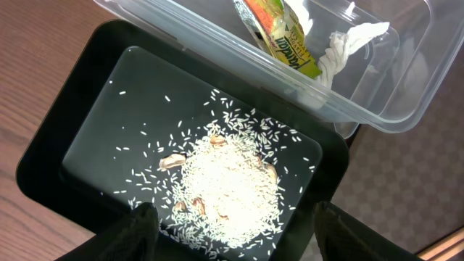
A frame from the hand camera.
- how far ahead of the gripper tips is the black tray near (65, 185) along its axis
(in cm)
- 12.9 cm.
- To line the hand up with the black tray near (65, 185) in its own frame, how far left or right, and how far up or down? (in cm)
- 18.1 cm left and 9.2 cm down.
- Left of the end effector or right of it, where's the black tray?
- Left.
